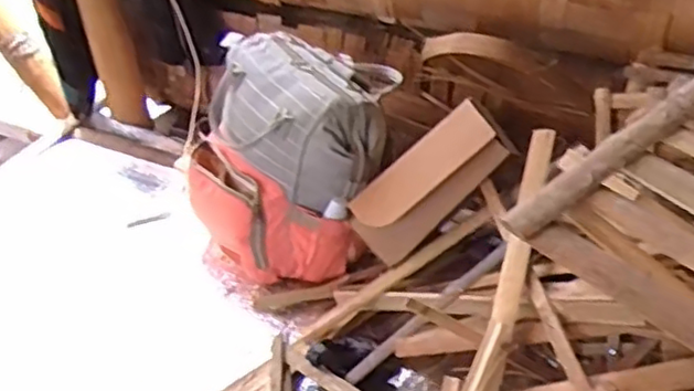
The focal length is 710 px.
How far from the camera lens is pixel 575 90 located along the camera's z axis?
1146mm

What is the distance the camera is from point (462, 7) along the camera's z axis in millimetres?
1288

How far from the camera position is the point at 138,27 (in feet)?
5.282

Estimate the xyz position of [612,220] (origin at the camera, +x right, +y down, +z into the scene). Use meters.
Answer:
(0.321, 0.031, 0.829)

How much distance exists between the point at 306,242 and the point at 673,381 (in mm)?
614

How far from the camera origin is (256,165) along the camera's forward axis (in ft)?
3.768

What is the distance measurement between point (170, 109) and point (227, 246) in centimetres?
63.5

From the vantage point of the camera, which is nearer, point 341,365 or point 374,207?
point 341,365

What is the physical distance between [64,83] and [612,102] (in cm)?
120.9

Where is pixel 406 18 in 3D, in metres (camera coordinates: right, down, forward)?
(0.117, -0.321, 1.345)

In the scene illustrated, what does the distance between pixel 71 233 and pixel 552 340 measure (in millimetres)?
965

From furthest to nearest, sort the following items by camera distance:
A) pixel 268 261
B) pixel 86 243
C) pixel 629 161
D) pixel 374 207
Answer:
pixel 86 243
pixel 268 261
pixel 374 207
pixel 629 161

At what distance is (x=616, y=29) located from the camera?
3.810 ft

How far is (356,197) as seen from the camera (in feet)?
3.648

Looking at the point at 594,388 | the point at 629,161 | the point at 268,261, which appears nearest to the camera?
the point at 594,388

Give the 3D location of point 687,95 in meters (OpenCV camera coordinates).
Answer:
(0.440, -0.127, 0.891)

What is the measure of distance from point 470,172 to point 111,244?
724mm

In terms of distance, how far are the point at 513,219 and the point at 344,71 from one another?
45.4 cm

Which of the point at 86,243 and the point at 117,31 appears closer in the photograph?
the point at 86,243

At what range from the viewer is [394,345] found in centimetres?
94.0

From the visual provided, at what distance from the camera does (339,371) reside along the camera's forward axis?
95.4cm

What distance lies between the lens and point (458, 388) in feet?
2.742
